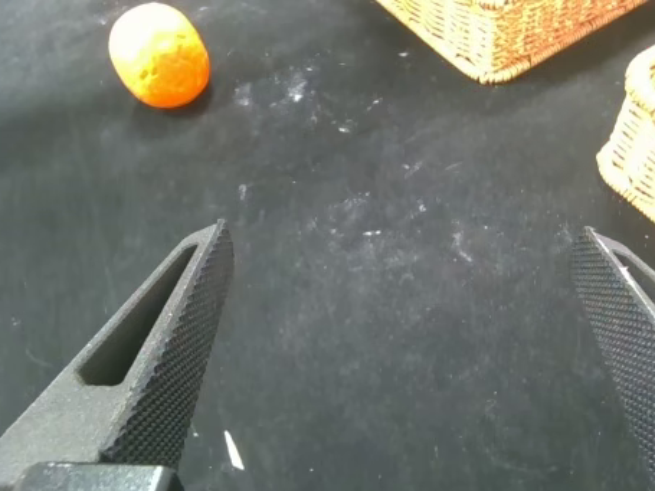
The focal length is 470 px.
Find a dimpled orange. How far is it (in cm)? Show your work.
Pixel: (157, 49)
Endpoints: (123, 80), (196, 31)
Size in pixels = √((196 - 123)² + (80 - 31)²) = 88 px
Real size ≈ 6.9 cm
Depth = focal length · real size / size in pixels = 470 · 6.9 / 88 = 36.9 cm
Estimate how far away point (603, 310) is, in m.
0.11
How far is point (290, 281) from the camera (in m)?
0.29
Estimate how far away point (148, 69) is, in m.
0.36
